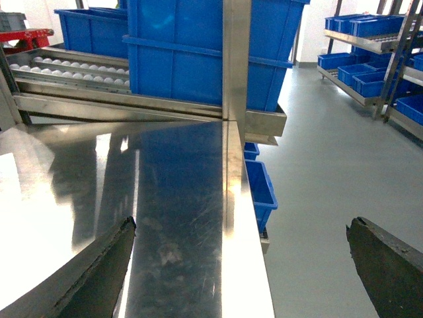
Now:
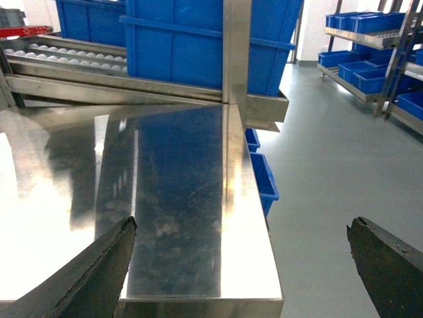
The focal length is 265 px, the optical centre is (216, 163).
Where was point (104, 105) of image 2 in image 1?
[107, 122]
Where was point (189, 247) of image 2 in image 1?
[191, 276]
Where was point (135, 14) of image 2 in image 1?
[137, 33]
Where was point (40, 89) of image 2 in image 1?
[46, 107]
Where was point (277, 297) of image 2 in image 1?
out of view
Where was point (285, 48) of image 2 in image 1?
[283, 66]
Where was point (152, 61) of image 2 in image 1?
[154, 79]
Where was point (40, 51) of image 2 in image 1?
[44, 64]
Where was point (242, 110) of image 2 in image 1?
[241, 127]
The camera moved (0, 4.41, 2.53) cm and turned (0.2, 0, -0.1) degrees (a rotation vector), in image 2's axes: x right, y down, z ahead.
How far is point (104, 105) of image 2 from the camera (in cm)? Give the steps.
Same point in image 1: (107, 122)
Lens distortion: small
Corrected for the turn = (107, 122) rotated by (-0.2, 0, 0.1) degrees = (107, 123)
Parallax in y = 123 − 105 = 18 px
Pixels from centre = 123 − 163 = -40 px
Depth = (focal length × move down − pixels from centre × move ahead) / parallax = (265 × 4.41 − (-40) × 2.53) / 18 = (1168.65 − (-101.2)) / 18 = 1269.85 / 18 = 70.5 cm
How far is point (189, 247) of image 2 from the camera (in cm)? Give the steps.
Same point in image 1: (191, 276)
Lens distortion: small
Corrected for the turn = (191, 276) rotated by (-0.2, 0, 0.1) degrees = (191, 277)
Parallax in y = 277 − 247 = 30 px
Pixels from centre = 277 − 163 = 114 px
Depth = (focal length × move down − pixels from centre × move ahead) / parallax = (265 × 4.41 − 114 × 2.53) / 30 = (1168.65 − 288.42) / 30 = 880.23 / 30 = 29.3 cm
